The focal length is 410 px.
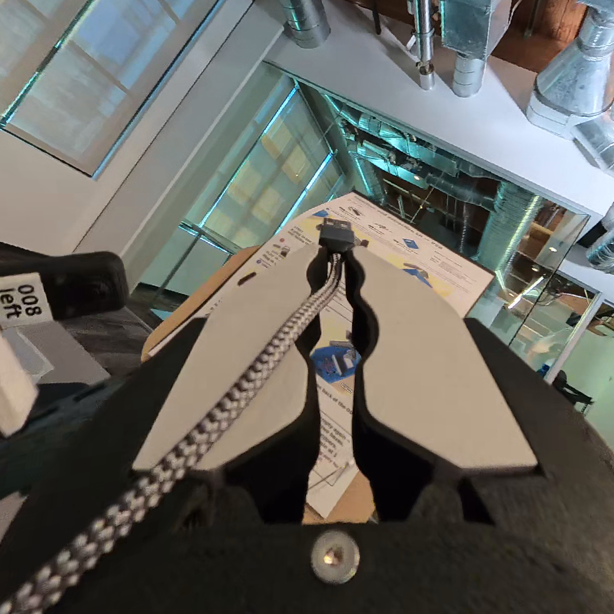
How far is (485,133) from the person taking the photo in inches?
105.91

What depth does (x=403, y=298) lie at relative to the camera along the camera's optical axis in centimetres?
10.1

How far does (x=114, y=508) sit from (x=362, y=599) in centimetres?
3.7

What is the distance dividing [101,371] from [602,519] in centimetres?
79.4

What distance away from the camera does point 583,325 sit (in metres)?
3.503

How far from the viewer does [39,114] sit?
275.7 centimetres

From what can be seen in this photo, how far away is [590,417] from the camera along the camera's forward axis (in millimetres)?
4274

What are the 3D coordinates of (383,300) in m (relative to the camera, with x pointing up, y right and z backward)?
(0.002, 0.020, -0.101)

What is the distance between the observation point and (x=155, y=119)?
10.973 ft

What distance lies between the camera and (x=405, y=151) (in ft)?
12.975

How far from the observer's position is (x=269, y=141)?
4718mm

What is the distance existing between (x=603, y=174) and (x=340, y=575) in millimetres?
3177

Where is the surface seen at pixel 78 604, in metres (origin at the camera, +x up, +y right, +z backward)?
(-0.033, -0.025, -0.052)

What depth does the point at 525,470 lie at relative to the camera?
6.4 cm

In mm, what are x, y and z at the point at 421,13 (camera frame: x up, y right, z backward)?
(1762, 699, -2231)
